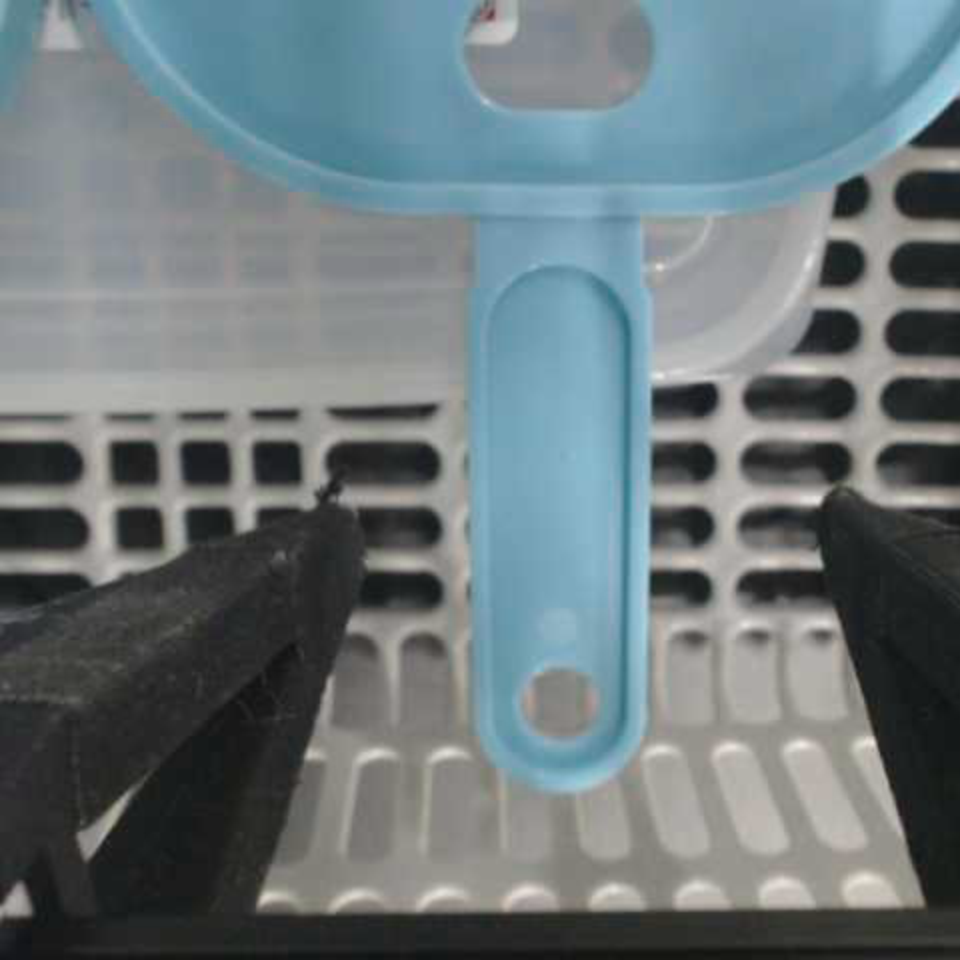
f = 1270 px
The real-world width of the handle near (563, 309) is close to 2.5 cm.
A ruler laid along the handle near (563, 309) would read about 8.3 cm.
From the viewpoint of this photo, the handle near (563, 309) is 17.4 cm away.
